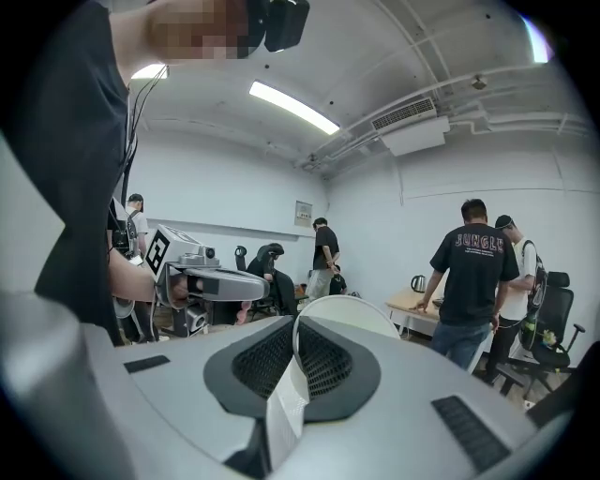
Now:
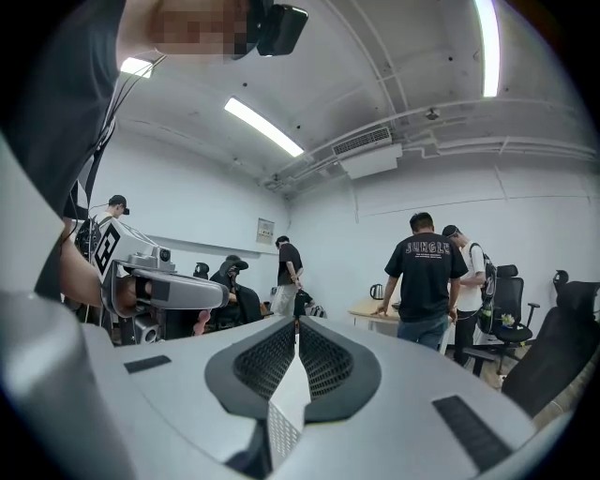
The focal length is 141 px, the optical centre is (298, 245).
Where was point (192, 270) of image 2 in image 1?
[233, 257]
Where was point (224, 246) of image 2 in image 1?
[261, 229]
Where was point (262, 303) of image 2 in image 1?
[299, 286]
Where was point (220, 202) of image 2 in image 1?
[257, 187]
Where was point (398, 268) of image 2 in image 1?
[445, 262]
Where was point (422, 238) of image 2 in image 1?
[474, 230]
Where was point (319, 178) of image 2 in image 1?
[359, 156]
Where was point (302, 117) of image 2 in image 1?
[334, 93]
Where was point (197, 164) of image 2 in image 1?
[231, 152]
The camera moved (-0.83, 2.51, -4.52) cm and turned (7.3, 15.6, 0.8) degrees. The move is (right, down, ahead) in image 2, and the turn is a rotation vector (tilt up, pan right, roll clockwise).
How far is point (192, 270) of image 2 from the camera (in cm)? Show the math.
In image 1: (233, 257)
Lens distortion: too large to triangulate
Estimated depth ≈ 208.2 cm
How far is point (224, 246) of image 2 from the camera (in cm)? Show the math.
In image 1: (261, 229)
Lens distortion: small
Without the rotation = (261, 229) rotated by (-7.3, -15.6, -0.8) degrees = (216, 247)
Disparity in x = 216 - 224 = -8 px, too small to triangulate
Estimated depth ≈ 249.0 cm
